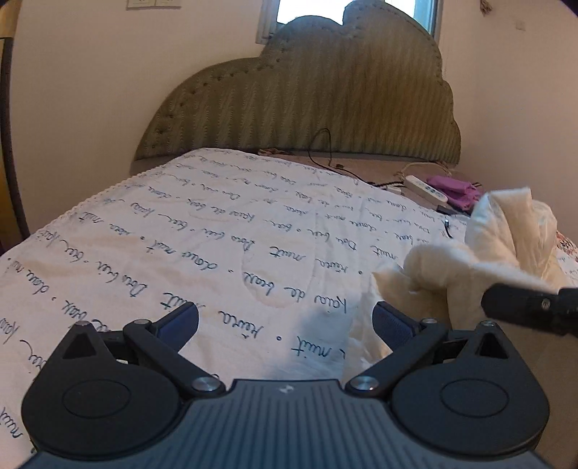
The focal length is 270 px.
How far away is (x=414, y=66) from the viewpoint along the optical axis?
3.494 feet

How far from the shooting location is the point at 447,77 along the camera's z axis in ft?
4.213

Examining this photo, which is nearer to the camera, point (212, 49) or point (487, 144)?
point (212, 49)

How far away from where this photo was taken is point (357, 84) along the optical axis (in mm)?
966

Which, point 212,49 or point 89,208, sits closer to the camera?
point 89,208

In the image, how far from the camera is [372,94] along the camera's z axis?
1028mm

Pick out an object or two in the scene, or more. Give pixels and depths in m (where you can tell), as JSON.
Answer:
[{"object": "garment", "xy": [499, 245]}, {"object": "bedspread", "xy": [217, 231], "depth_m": 0.364}, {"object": "green padded headboard", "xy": [325, 108], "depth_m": 0.956}, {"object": "white power strip", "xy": [426, 188], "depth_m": 0.856}, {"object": "purple cloth", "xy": [452, 184], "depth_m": 0.889}]

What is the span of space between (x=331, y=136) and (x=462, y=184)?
56.1 cm

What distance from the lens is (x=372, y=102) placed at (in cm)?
105.3

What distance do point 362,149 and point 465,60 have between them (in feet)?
4.249

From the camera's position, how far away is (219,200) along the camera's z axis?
17.59 inches

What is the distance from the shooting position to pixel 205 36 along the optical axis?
2.113 feet

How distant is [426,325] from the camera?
0.091 m

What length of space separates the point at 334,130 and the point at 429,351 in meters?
1.085

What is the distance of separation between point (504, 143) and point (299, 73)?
5.755ft

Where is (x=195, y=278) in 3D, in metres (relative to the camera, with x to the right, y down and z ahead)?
(-0.096, 0.040, 0.277)

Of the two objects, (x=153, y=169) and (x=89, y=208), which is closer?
(x=89, y=208)

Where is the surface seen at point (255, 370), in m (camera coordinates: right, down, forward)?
(-0.025, 0.104, 0.199)
